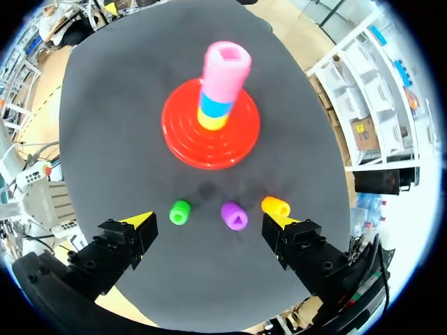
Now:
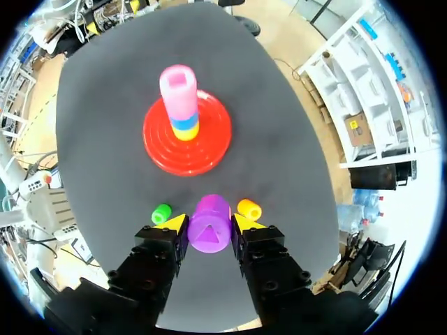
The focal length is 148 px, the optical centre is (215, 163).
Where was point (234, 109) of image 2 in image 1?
[259, 103]
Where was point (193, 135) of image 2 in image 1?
[222, 124]
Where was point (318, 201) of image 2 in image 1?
[333, 201]
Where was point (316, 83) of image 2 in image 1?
[324, 85]
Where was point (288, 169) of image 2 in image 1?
[309, 167]
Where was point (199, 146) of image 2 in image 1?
[224, 139]
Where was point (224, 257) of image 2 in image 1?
[243, 259]
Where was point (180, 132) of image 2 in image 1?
[209, 120]
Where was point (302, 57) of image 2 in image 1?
[311, 59]
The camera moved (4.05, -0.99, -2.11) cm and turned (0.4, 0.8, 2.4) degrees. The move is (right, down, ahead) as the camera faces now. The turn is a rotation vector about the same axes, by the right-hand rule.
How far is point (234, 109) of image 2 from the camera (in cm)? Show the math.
Match in image 1: (259, 103)
Lens distortion: too large to triangulate
Depth by eye ≈ 29.8 cm
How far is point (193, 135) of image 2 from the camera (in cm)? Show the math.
Match in image 1: (222, 124)
Lens distortion: small
Without the rotation = (222, 124) rotated by (-0.4, -0.8, -2.4) degrees = (218, 125)
Shift in x = 218 − 193 = 25 px
Pixels from centre = 218 − 215 = 3 px
Depth = (focal length × move right − pixels from centre × move ahead) / shift = (148 × 4.05 − 3 × (-2.11)) / 25 = (599.4 − (-6.33)) / 25 = 605.73 / 25 = 24.2 cm
